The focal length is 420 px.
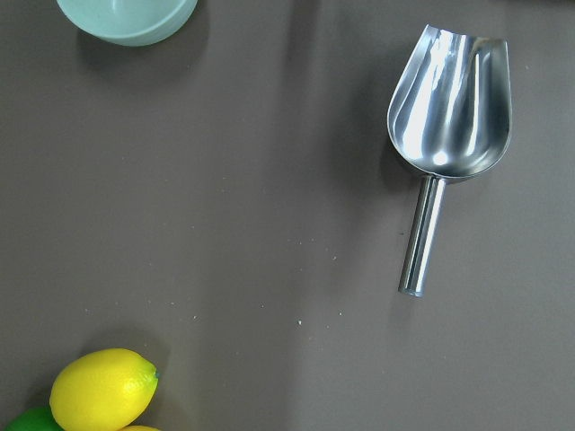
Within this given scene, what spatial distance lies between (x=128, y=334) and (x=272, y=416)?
0.152m

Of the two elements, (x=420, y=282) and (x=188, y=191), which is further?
(x=188, y=191)

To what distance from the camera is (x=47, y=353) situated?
1.292 ft

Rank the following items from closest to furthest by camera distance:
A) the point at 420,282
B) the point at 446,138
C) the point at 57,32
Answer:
1. the point at 420,282
2. the point at 446,138
3. the point at 57,32

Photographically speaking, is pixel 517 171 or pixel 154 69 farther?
pixel 154 69

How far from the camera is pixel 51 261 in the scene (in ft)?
1.314

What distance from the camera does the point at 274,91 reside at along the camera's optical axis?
0.391m

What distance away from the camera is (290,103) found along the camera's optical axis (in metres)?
0.389

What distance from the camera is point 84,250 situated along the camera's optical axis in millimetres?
398

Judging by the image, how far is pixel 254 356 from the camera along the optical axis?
37.4 cm

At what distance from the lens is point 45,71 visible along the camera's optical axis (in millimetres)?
417

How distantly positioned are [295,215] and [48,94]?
0.904ft

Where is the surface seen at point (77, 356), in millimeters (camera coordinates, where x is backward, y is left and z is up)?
(-391, 199, -134)

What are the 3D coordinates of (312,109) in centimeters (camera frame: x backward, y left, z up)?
(-38.7, -2.2, 9.8)

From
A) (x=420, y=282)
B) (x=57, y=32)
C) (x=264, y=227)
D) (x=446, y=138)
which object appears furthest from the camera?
(x=57, y=32)

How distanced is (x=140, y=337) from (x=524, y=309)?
34.2cm

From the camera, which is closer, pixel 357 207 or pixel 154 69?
pixel 357 207

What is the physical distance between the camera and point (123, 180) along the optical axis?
0.399 meters

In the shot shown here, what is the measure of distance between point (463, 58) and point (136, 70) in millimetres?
305

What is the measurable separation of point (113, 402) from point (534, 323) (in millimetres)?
353

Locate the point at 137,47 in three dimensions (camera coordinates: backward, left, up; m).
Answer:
(-0.409, 0.149, 0.165)

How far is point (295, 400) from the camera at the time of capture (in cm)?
36.8

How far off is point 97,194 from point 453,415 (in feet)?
1.246
